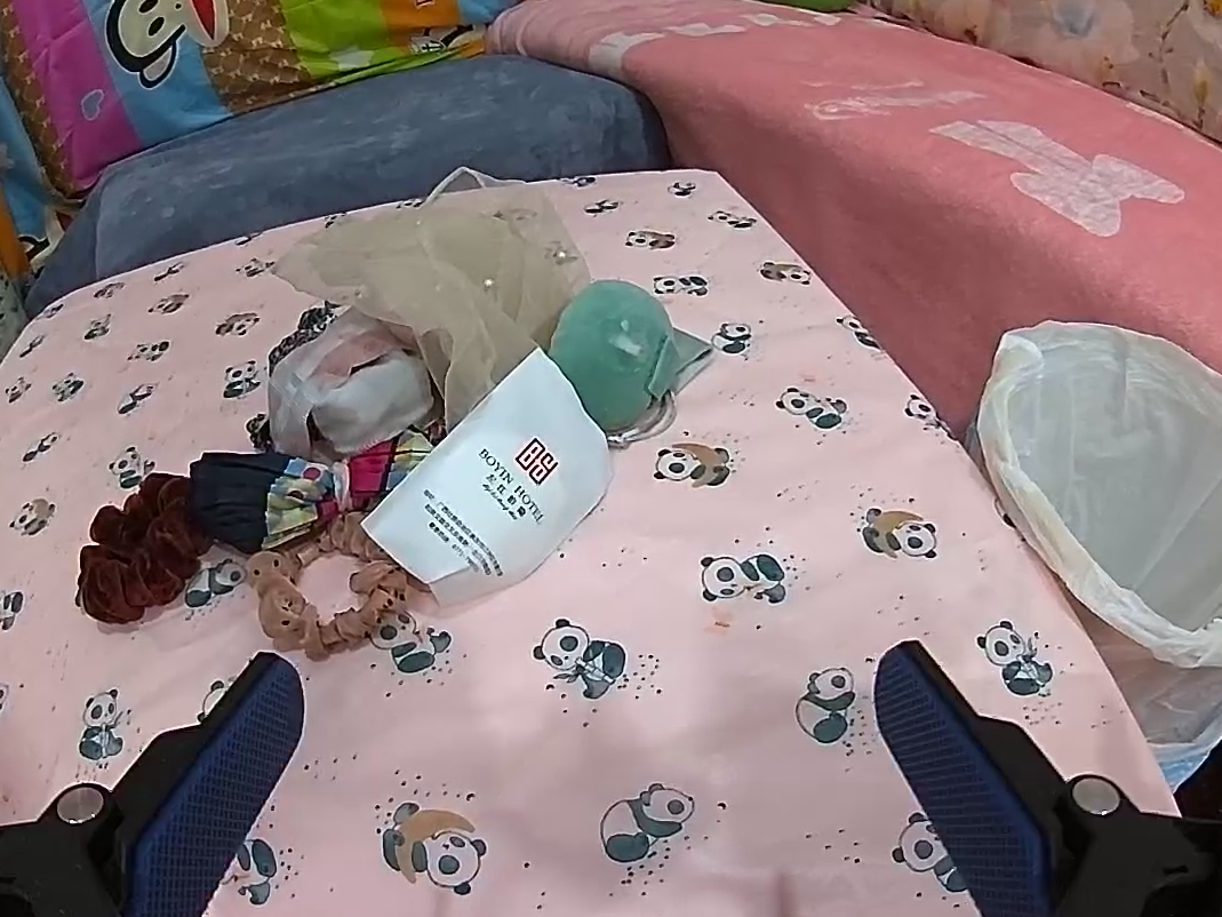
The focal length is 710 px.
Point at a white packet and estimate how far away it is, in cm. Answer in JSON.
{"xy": [513, 479], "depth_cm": 28.5}
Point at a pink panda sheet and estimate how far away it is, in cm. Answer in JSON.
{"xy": [590, 886], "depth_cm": 19.4}
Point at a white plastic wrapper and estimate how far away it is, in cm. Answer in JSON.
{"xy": [1129, 463], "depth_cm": 39.9}
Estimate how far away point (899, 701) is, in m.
0.101
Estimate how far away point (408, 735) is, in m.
0.237
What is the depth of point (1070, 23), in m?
0.777
